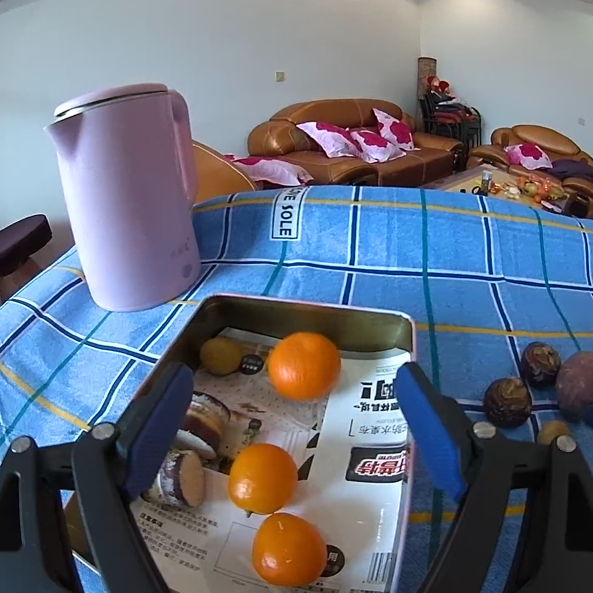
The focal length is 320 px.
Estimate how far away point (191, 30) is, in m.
1.59
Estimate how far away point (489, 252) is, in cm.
29.6
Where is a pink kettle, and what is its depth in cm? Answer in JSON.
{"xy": [122, 141], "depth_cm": 21.6}
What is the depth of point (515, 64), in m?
2.37
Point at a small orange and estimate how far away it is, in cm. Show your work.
Location: (305, 362)
Opposite edges: (267, 366), (340, 366)
Apparent span = 340 - 267 = 73 px
Actual span: about 4.5 cm
Distance from the camera = focal length * actual span / apparent span = 320 * 4.5 / 73 = 19.7 cm
